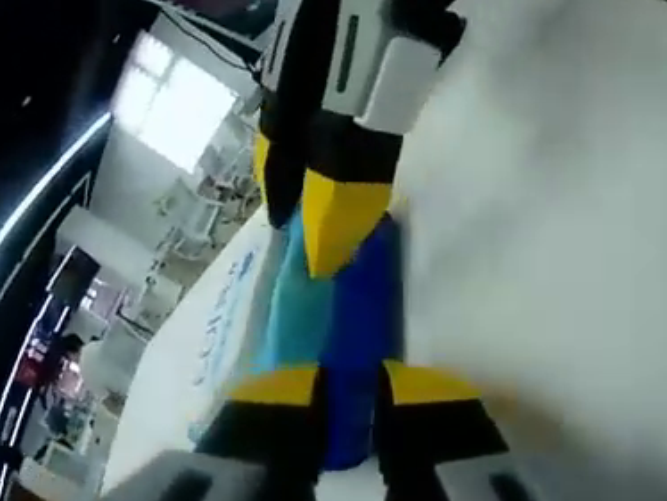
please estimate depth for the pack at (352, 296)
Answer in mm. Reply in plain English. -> Seen from the camera, the pack at (352, 296) lies at a depth of 156 mm.
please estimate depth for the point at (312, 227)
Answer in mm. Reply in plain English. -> Seen from the camera, the point at (312, 227) lies at a depth of 130 mm.
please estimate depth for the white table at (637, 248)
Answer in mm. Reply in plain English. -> Seen from the camera, the white table at (637, 248) lies at a depth of 81 mm.
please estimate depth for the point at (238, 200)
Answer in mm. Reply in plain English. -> Seen from the camera, the point at (238, 200) lies at a depth of 4018 mm.
